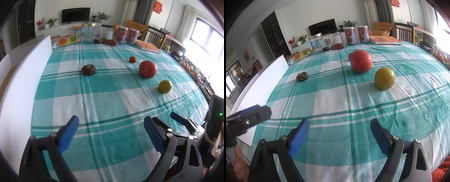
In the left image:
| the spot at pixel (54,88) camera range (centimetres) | 20.8 |
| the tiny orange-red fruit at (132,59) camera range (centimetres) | 35.1 |
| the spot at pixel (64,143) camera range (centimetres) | 6.4 |
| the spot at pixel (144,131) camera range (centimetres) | 17.4 |
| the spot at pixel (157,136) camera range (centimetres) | 7.2 |
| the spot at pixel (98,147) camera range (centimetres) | 14.1 |
